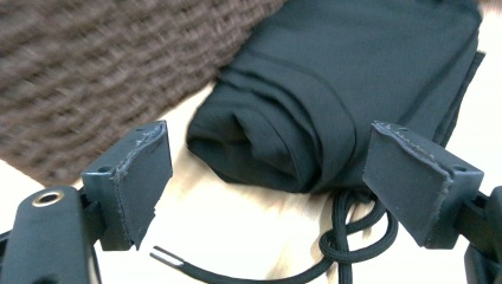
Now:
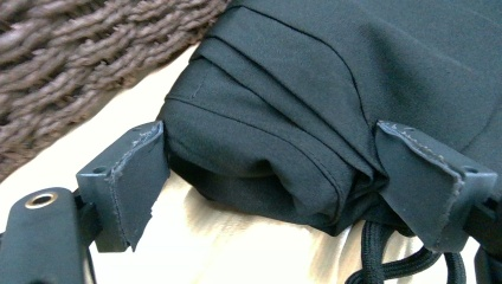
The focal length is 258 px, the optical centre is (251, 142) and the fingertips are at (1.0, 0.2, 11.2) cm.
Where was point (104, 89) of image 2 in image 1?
[160, 108]
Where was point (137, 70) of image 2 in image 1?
[181, 96]
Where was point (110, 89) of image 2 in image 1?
[163, 109]
